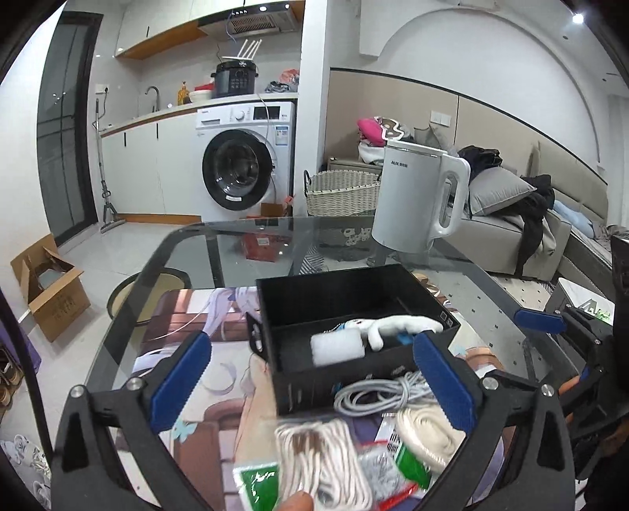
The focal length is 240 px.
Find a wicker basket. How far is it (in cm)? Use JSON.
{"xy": [339, 192], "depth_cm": 105.9}
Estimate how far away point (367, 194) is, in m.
1.112
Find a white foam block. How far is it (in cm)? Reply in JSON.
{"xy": [337, 346], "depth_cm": 16.4}
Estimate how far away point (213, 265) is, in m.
0.400
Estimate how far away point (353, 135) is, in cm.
161.6
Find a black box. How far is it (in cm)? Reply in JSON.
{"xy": [300, 307], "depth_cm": 27.1}
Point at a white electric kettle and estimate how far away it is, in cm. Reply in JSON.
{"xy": [416, 173], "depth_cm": 40.4}
